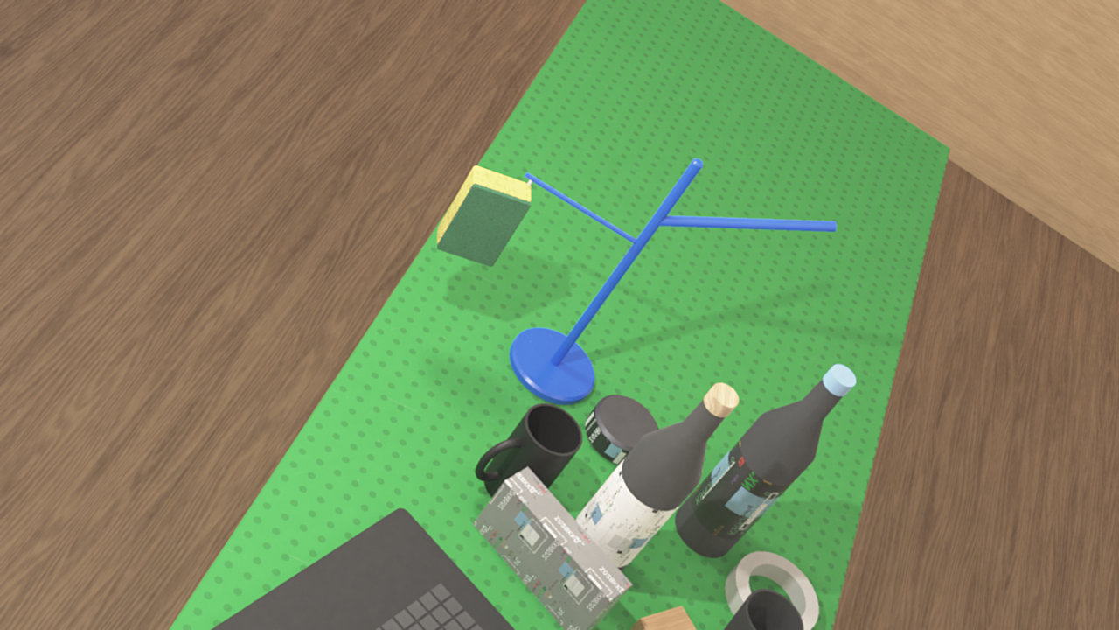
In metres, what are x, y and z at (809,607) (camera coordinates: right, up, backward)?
(0.288, -0.336, -1.939)

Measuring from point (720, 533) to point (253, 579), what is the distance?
1.813 feet

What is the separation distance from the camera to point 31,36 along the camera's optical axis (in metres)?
3.339

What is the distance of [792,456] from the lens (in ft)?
5.992

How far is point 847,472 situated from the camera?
216.4cm

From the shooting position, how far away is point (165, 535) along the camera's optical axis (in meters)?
2.733

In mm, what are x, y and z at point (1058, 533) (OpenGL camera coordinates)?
(1125, -492, -3805)

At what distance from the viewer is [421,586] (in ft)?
5.653

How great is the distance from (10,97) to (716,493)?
74.44 inches

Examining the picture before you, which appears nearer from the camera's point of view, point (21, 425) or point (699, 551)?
point (699, 551)

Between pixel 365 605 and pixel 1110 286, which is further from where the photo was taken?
pixel 1110 286

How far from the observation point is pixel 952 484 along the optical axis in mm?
3746

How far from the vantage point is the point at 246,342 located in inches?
121.14

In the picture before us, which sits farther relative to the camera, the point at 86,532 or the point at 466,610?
the point at 86,532

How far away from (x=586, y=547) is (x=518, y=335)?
0.355 m

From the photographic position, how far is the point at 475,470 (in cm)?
182.0

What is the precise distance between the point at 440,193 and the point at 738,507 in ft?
5.999
